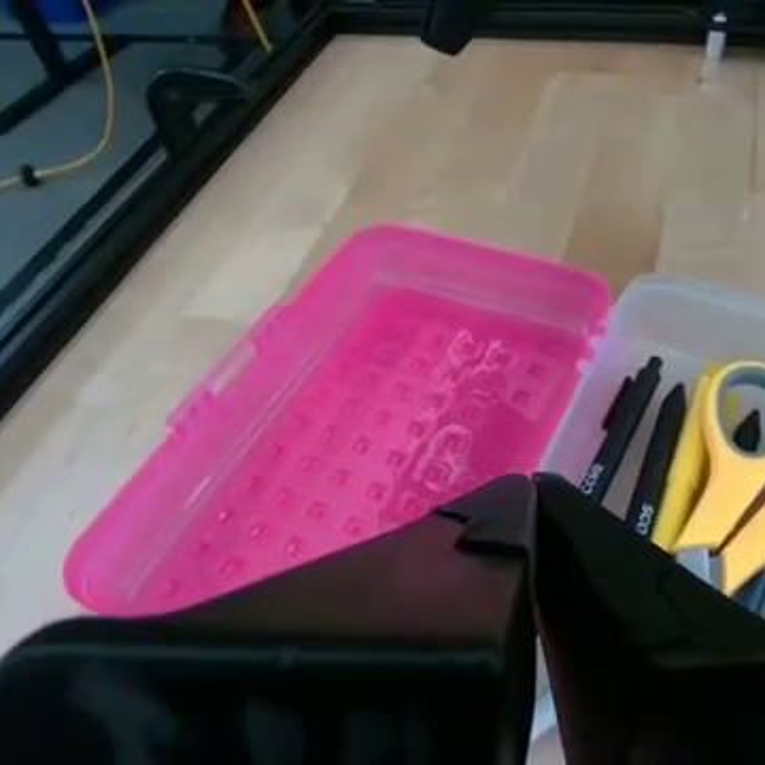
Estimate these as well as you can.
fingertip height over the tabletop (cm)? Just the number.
14.2
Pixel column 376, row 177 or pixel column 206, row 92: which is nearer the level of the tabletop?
pixel column 376, row 177
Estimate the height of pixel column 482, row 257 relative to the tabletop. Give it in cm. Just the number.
2.4
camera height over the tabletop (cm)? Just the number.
23.8
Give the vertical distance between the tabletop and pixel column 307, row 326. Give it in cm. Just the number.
1.8
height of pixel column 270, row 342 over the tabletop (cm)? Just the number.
2.5
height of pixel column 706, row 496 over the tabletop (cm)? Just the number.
2.0
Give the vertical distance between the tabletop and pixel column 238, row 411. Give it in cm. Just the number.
1.6
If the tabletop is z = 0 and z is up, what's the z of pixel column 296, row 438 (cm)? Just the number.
0.0
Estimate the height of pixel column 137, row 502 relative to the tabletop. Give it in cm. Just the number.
2.4
